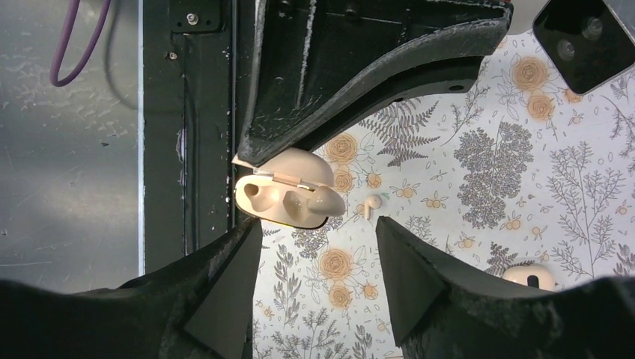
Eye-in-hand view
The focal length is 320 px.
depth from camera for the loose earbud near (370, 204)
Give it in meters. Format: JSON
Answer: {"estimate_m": 0.396}
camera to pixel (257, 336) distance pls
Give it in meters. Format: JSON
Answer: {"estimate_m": 0.428}
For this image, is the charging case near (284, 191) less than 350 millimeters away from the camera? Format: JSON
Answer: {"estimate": true}
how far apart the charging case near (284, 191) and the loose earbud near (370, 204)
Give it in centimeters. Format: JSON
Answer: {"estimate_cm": 24.4}
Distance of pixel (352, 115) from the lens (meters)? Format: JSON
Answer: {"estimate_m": 0.169}
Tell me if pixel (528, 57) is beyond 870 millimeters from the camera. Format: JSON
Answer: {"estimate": false}
